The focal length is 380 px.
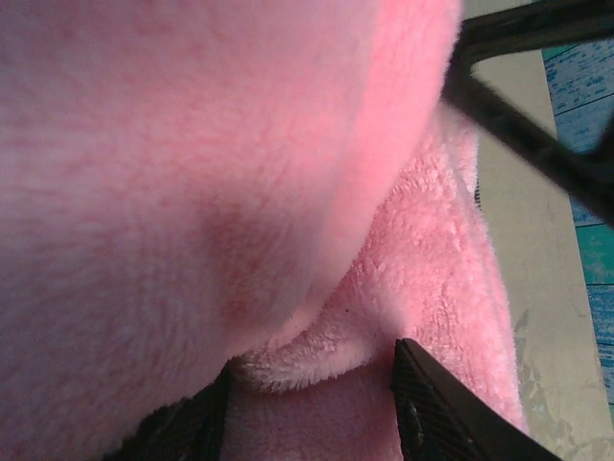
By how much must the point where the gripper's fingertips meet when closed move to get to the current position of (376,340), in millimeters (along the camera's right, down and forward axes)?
(17, -4, 4)

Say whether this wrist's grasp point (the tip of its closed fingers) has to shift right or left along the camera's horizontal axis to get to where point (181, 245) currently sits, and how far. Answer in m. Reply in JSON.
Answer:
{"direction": "left", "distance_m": 0.023}

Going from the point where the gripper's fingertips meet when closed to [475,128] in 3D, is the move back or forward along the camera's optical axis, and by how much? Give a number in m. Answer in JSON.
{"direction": "forward", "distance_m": 0.020}

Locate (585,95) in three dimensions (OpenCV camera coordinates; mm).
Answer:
(373, -182, 498)

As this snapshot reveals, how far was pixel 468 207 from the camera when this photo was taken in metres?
0.111

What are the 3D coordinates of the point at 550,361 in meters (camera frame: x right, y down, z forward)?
(0.254, 0.137, 0.390)

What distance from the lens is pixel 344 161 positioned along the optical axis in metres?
0.086

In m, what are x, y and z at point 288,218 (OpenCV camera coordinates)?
(-0.004, -0.003, 0.078)

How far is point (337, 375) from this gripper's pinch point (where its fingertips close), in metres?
0.008

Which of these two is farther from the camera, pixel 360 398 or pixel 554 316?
pixel 554 316

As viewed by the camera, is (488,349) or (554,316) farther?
(554,316)

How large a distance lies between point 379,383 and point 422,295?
0.088 feet

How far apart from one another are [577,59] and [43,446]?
0.661 m

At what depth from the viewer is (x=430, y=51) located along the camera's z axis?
9.1 centimetres

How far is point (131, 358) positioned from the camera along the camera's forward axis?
62 millimetres

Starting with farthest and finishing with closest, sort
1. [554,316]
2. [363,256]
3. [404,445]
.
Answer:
1. [554,316]
2. [363,256]
3. [404,445]

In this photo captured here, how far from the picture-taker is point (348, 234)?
9.4 cm

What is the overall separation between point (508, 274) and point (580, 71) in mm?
338

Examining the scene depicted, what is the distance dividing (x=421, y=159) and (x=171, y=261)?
0.253 ft

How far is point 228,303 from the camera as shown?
77mm

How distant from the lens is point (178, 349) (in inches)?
2.69

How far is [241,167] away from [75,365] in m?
0.042

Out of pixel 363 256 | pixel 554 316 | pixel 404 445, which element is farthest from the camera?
pixel 554 316

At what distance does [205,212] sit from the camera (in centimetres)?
6.7

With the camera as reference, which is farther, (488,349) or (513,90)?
(513,90)

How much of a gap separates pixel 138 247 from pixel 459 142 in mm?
97

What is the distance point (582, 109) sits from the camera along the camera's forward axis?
1.649 feet
